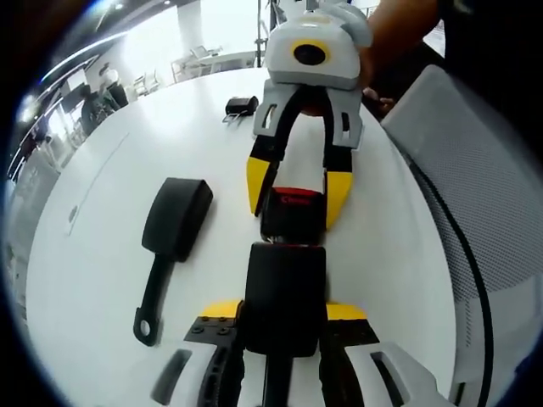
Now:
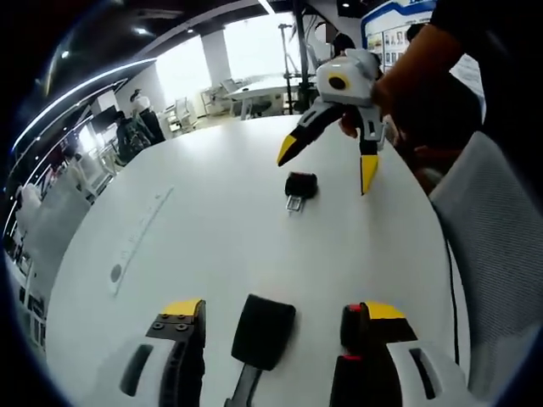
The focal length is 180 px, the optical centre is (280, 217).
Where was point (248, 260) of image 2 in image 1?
[179, 166]
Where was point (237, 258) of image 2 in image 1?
[170, 166]
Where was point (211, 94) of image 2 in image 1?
[182, 63]
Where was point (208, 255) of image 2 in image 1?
[146, 171]
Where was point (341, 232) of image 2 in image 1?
hidden
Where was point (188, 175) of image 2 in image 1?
[145, 121]
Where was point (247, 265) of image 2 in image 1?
[177, 170]
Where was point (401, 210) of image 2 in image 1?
hidden
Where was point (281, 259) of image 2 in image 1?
[209, 160]
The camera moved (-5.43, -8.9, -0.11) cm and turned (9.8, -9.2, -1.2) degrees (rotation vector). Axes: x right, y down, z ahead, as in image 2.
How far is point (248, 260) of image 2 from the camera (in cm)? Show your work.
In image 1: (179, 166)
Lens distortion: too large to triangulate
Depth by eye ~ 23.1 cm
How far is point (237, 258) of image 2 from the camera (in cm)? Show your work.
In image 1: (170, 166)
Lens distortion: too large to triangulate
Depth by eye ~ 23.6 cm
